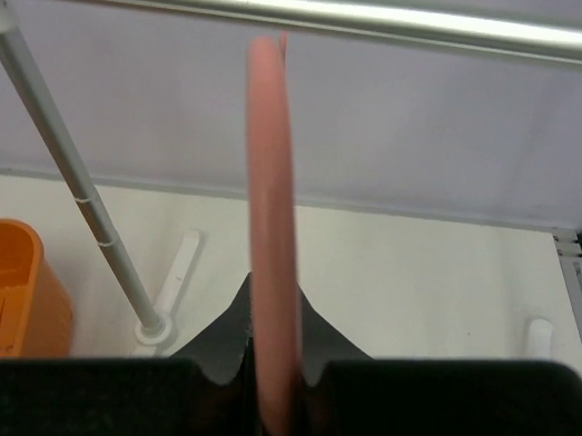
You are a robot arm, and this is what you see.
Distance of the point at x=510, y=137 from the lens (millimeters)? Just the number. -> 658
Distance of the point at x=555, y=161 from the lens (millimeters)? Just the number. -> 682
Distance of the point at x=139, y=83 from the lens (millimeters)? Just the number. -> 670
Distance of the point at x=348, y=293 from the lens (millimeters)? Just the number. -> 692
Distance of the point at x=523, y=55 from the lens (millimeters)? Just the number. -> 185
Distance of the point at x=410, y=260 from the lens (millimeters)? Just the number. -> 731
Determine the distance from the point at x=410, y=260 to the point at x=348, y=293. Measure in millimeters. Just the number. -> 123
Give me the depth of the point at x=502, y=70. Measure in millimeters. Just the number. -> 577
